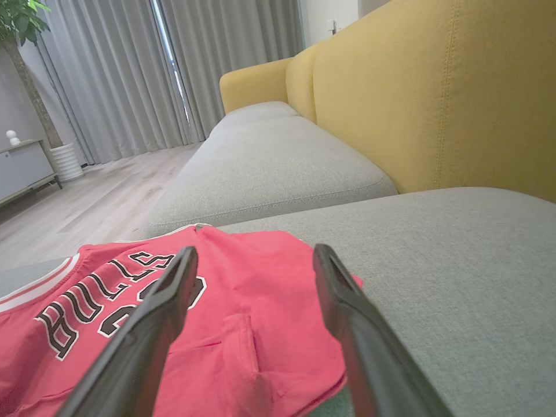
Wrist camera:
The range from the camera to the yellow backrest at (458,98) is 49.3 centimetres.
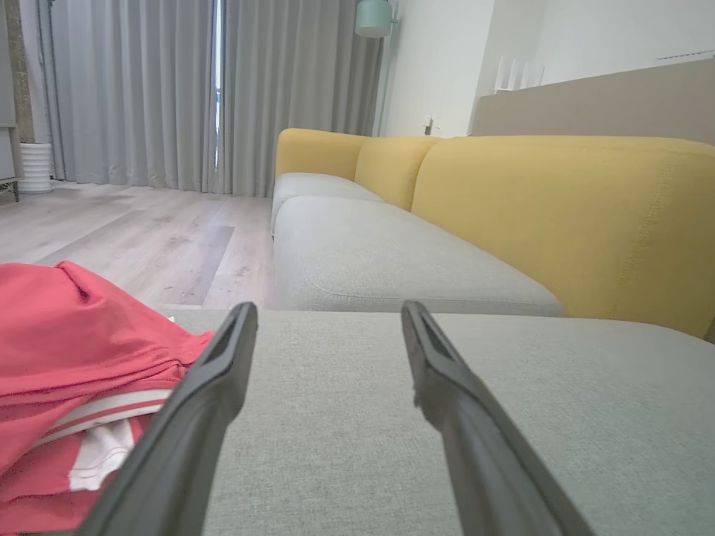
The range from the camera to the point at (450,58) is 214.4 centimetres.
